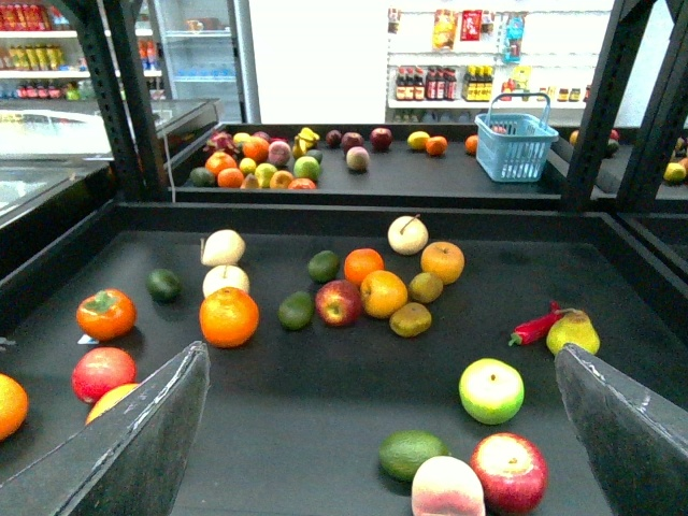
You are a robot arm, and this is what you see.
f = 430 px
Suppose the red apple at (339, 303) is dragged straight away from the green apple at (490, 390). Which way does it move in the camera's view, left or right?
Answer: Left.
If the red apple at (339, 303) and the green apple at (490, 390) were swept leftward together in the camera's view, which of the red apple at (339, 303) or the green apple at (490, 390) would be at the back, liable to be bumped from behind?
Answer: The green apple.
